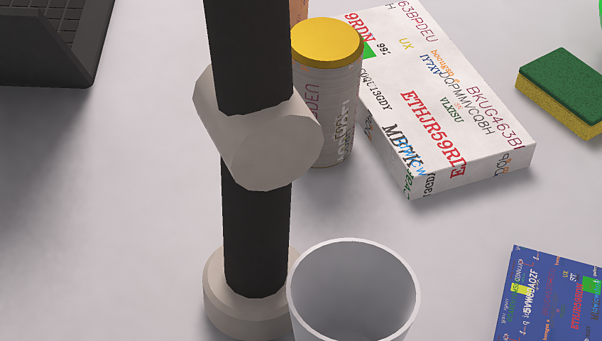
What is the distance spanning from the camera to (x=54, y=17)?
0.91 metres

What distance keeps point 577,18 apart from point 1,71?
0.60m

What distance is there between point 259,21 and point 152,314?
0.971 ft

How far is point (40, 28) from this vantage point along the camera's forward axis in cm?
68.5

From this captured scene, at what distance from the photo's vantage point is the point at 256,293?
65.0 cm

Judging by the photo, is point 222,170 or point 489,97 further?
point 489,97

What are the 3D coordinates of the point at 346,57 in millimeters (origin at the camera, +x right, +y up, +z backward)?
(36, 90, -715)

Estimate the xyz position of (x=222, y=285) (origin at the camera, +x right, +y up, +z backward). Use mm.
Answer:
(-58, -85, -662)

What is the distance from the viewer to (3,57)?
0.77 metres

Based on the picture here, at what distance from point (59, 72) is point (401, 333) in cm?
41.6

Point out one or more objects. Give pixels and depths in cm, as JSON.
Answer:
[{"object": "can", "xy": [329, 80], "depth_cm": 72.1}]

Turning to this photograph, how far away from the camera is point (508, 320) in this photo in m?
0.68

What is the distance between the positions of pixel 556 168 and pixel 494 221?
0.306 ft

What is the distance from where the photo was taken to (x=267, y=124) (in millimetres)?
516

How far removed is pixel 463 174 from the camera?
77.9 cm

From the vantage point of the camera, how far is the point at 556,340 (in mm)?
671

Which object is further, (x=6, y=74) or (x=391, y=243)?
(x=6, y=74)

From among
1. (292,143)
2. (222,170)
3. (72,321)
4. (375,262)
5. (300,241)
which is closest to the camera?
(292,143)
